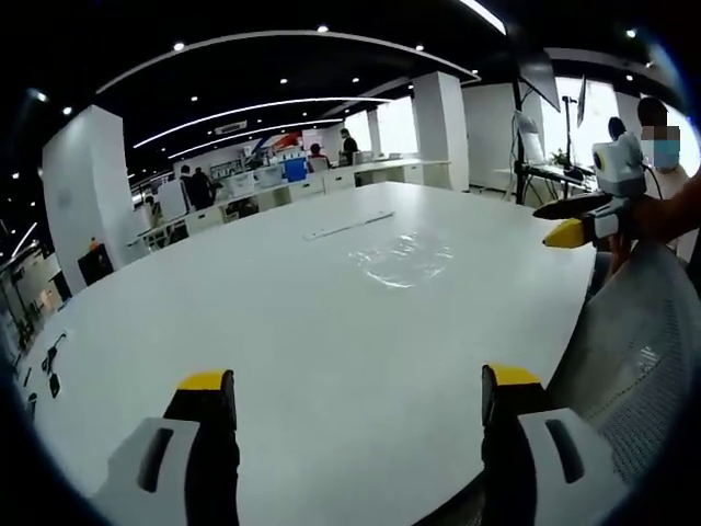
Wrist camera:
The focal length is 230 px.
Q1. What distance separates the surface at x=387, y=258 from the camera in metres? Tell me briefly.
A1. Roughly 0.466 m.

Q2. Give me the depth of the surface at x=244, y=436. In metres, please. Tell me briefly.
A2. Somewhere near 0.159 m.

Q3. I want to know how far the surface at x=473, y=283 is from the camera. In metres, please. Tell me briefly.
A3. 0.345 m, roughly.

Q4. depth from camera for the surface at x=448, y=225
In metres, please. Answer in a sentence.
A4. The surface at x=448, y=225 sits about 0.604 m away.

